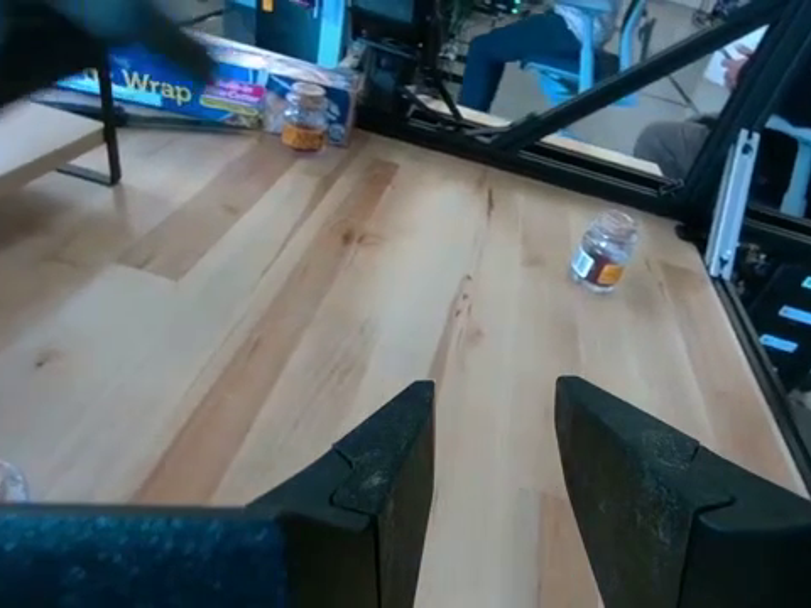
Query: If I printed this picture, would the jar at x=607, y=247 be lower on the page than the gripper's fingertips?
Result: No.
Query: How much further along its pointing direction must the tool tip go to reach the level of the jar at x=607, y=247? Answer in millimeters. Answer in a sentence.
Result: Counting only the direction the gripper points, the jar at x=607, y=247 is ahead of the jaw tips by 327 mm.
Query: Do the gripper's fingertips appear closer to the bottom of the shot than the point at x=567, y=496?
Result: No.
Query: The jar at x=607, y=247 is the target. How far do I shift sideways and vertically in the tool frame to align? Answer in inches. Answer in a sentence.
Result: It's 4.8 in right and 1.9 in down in the gripper's frame.
